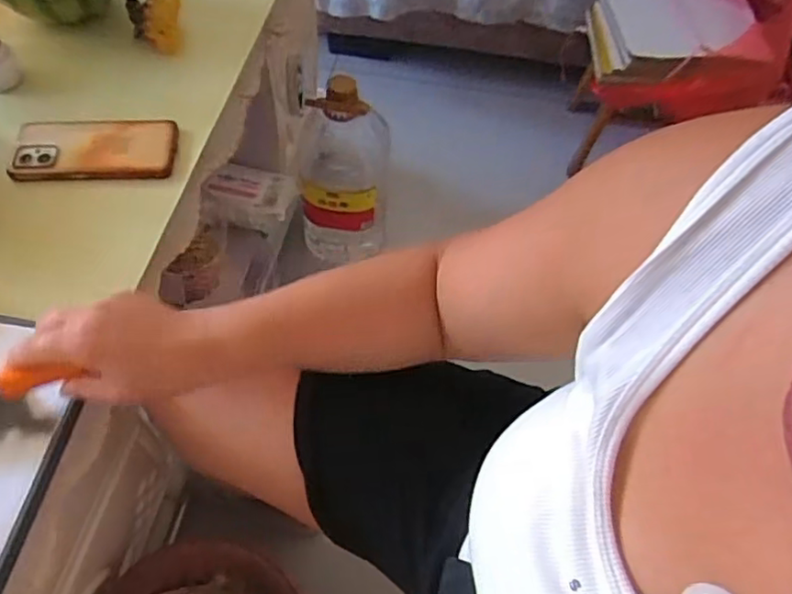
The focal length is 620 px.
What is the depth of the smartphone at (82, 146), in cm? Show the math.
Edge pixels: (12, 153), (177, 151)
Real size across the line of sight ≈ 16.8 cm
Size in the image = sqrt((177 - 12)^2 + (153 - 151)^2) = 165 px
Depth = focal length * real size / size in the image = 620 * 16.8 / 165 = 63.1 cm
